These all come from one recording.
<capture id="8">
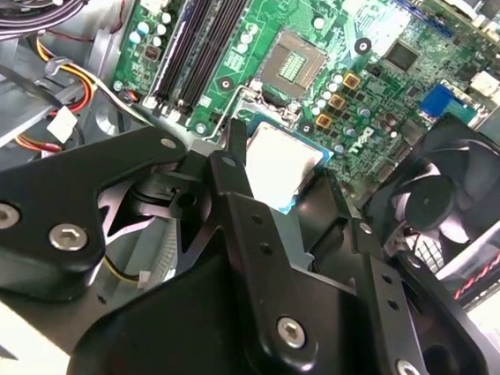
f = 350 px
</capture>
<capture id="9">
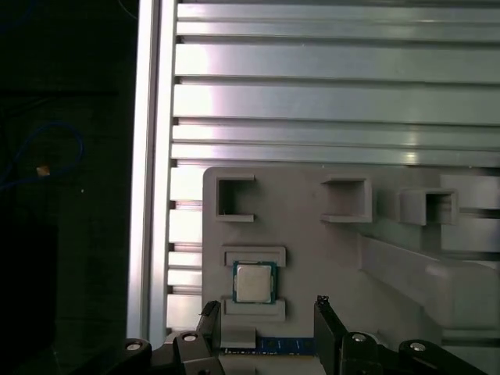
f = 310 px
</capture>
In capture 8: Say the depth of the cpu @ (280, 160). Approx. 14.8 cm
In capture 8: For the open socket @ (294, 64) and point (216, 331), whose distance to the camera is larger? The open socket @ (294, 64)
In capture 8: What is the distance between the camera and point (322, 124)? Approx. 27.9 cm
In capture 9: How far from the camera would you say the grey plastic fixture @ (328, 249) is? Approx. 28.2 cm
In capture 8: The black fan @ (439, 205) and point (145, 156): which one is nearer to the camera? Point (145, 156)
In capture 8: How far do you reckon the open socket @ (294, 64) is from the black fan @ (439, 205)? Approx. 14.1 cm
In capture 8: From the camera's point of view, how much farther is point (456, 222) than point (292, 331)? Approx. 12.5 cm
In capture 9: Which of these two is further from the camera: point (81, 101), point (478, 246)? Point (81, 101)
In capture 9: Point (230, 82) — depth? Approx. 29.7 cm
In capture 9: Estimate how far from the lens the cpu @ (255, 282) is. Approx. 26.9 cm
